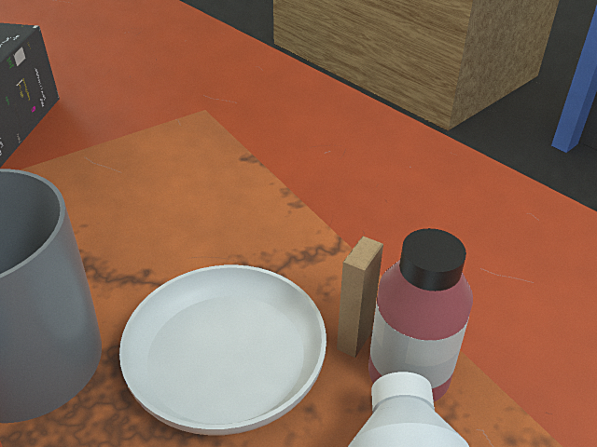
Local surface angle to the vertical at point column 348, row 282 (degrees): 0 deg
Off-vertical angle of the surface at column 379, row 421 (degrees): 42 deg
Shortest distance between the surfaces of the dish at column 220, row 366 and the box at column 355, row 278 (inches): 0.3 inches
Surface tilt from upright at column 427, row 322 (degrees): 28 deg
